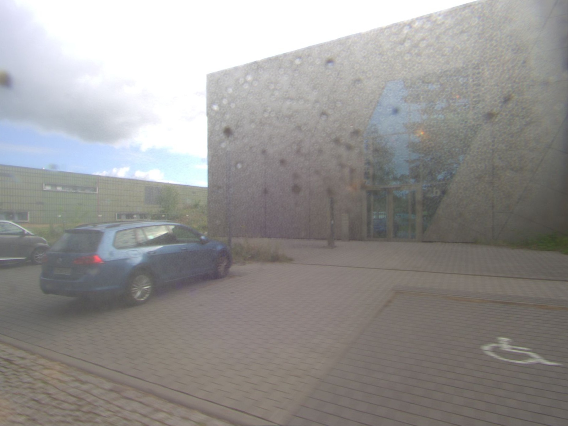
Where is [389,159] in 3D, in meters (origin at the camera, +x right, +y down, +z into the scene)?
(12.63, -6.16, 42.59)

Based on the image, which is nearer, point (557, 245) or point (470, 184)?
point (557, 245)

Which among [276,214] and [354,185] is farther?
[276,214]

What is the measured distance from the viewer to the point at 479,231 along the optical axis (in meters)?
15.1

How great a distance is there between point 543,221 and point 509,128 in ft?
12.4

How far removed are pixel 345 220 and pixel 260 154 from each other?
6358 millimetres

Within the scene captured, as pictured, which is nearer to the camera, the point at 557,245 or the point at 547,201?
the point at 557,245

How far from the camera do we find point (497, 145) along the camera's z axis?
14.9m

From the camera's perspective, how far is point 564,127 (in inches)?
547

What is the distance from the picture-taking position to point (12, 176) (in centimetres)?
5791

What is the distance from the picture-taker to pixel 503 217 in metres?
14.8

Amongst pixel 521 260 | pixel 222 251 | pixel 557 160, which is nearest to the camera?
pixel 222 251

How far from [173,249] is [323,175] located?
40.7ft

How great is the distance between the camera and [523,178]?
1448 cm

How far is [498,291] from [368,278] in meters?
2.55

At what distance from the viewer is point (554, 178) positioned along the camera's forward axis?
45.9 feet

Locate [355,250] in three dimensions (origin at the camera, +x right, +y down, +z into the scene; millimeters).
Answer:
(2779, 1406, 13673)

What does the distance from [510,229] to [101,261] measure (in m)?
15.2

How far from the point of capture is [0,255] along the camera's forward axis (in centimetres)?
1049

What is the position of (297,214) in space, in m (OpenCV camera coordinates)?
(0.71, 0.07, 19.00)

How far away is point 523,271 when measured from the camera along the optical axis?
29.0 ft

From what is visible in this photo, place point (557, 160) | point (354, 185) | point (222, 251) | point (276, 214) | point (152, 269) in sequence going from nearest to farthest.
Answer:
point (152, 269)
point (222, 251)
point (557, 160)
point (354, 185)
point (276, 214)

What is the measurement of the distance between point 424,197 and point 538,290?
9.44 meters
